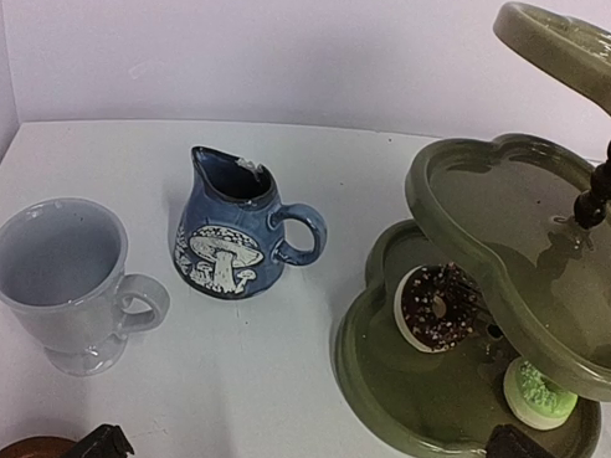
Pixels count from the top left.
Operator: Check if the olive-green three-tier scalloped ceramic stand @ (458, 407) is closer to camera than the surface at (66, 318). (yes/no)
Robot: no
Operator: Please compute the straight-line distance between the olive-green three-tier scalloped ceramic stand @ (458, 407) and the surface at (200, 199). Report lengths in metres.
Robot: 0.247 m
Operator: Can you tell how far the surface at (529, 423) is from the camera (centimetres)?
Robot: 27.8 cm
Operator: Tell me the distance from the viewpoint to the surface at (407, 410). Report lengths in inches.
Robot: 11.0 in
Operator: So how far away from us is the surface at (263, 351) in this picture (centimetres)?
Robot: 29.9 cm
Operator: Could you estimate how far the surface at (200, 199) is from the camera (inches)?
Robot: 11.6 in
